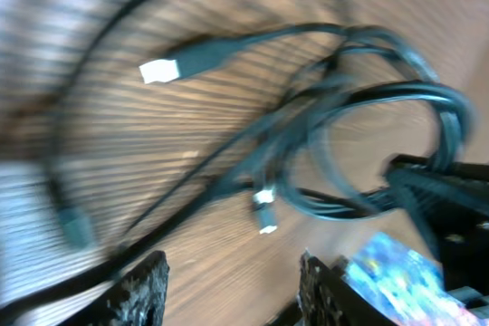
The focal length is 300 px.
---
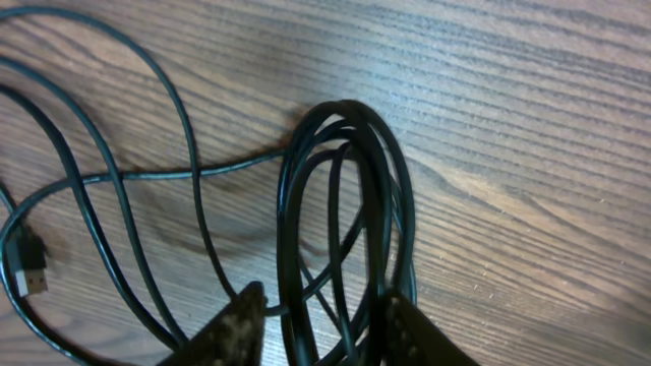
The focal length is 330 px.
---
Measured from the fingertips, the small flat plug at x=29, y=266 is 18.4 cm away.
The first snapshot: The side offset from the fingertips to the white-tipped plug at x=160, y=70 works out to 2.8 cm left.
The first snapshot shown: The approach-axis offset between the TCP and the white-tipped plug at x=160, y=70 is 4.3 cm.
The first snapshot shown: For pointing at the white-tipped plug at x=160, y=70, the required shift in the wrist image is up.
